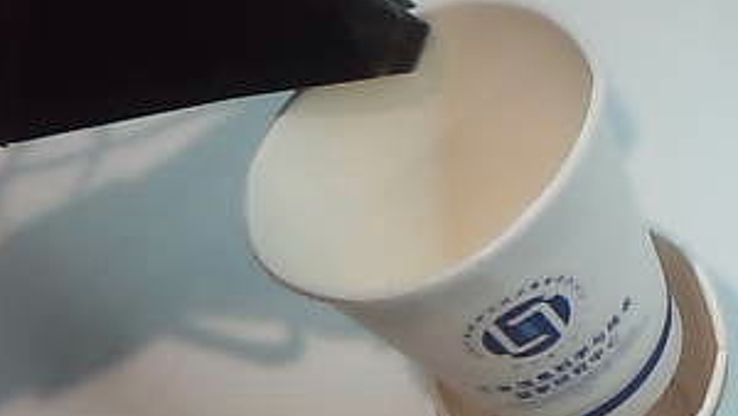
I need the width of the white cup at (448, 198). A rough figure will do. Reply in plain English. The white cup at (448, 198) has a width of 7 centimetres.
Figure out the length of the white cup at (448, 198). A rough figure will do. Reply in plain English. The longest measurement of the white cup at (448, 198) is around 10 centimetres.
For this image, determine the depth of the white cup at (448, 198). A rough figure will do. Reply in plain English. As far as I can tell, the white cup at (448, 198) is 25 centimetres from the camera.
